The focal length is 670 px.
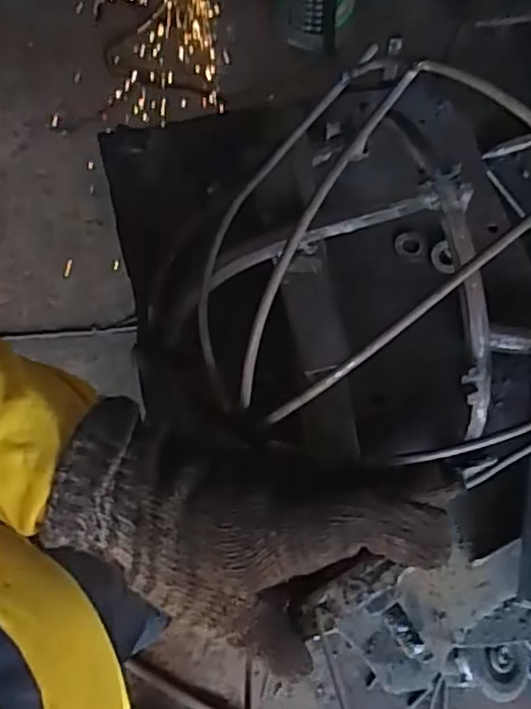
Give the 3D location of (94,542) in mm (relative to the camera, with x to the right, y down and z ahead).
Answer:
(-77, 86, 306)

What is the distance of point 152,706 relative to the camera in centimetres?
111.8

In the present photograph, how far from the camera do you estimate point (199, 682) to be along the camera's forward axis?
1145 mm

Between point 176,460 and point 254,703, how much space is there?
97.5 cm

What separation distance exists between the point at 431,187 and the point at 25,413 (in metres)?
0.235

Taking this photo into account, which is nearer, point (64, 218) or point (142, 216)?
point (142, 216)

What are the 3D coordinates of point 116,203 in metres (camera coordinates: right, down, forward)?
(-0.106, -0.108, 0.496)

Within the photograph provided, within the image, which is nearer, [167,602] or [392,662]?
[167,602]

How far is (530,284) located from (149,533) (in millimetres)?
331

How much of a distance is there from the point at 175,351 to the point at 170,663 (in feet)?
2.977

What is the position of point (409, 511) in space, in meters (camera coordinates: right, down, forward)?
(0.063, 0.070, 0.292)

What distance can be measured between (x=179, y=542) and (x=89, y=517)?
41 millimetres

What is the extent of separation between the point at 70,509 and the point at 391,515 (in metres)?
0.141

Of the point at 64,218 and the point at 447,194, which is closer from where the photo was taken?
the point at 447,194

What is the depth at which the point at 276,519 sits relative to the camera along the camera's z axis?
299mm

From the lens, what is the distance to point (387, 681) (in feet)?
1.238

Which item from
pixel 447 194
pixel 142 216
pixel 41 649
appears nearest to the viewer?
pixel 41 649

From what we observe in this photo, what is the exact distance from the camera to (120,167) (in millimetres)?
508

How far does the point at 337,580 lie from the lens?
0.312 metres

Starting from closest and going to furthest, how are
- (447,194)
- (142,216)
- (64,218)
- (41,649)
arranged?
1. (41,649)
2. (447,194)
3. (142,216)
4. (64,218)

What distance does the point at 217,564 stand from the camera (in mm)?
298

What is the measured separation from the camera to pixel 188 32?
5.208ft

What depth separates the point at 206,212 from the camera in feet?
1.504
